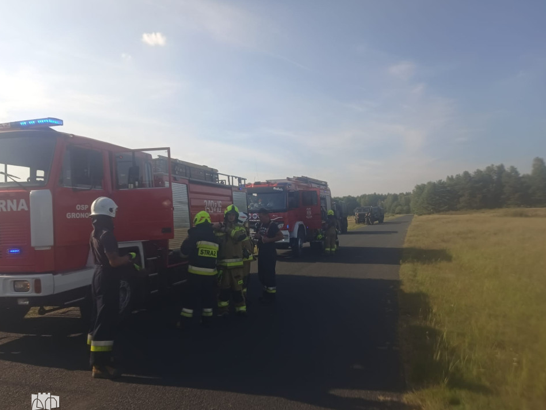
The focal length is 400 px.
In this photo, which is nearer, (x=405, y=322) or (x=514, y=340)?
(x=514, y=340)

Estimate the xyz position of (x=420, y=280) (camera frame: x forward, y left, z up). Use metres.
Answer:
(9.73, -3.58, -1.83)

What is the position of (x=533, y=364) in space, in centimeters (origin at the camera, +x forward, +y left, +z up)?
(441, -287, -175)

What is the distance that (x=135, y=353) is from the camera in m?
5.12

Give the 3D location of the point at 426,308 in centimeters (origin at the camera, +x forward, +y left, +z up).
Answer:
(705, -271, -183)

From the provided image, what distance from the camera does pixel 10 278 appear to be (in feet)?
16.5

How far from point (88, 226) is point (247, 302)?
345cm

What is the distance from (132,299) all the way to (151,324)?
1.71 feet

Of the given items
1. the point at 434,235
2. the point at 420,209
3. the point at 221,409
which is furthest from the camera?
the point at 434,235

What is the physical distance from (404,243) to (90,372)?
18.4 meters

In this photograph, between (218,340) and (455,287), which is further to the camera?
(455,287)

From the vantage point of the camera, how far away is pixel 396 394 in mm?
3961

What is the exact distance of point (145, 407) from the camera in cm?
371

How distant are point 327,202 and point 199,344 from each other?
1650 centimetres

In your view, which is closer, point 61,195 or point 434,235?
point 61,195

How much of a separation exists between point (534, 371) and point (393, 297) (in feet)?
13.5

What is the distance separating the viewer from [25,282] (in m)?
5.03

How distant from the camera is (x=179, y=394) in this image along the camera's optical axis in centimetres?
397

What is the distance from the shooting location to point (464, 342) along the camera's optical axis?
17.0ft

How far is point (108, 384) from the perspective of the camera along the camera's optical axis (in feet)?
13.9

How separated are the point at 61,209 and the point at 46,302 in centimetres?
122

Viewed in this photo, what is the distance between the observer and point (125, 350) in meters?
5.23

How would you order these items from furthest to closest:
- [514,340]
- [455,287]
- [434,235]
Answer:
1. [434,235]
2. [455,287]
3. [514,340]
